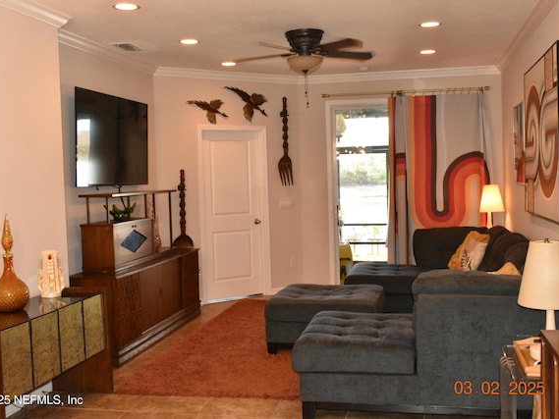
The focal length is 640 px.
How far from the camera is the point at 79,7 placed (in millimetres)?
4329

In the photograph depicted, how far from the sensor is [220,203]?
24.2ft

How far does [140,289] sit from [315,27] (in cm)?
257

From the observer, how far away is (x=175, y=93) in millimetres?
6955

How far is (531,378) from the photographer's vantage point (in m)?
2.55

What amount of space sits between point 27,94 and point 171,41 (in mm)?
1680

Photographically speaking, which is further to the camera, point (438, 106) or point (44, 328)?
point (438, 106)

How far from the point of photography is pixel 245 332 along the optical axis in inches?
229

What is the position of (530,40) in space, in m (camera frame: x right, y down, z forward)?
(2.02, -1.36, 5.14)

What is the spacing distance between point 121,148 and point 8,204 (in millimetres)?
1888

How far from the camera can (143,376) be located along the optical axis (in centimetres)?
464

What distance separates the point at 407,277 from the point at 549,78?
224 centimetres

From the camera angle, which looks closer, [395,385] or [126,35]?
[395,385]

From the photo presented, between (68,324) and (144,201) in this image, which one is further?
(144,201)

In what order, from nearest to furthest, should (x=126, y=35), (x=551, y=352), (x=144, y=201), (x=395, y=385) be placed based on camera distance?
(x=551, y=352) < (x=395, y=385) < (x=126, y=35) < (x=144, y=201)

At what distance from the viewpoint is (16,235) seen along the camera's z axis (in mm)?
4052

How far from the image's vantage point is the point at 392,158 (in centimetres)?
744

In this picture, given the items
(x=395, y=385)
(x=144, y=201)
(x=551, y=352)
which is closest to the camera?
(x=551, y=352)

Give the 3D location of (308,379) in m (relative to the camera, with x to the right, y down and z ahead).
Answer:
(0.16, 0.94, 3.56)

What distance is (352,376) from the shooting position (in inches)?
139

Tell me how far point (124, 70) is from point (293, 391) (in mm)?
3553

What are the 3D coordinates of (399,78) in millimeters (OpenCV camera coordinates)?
(1391, -1517, 7438)

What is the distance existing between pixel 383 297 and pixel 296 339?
90 cm
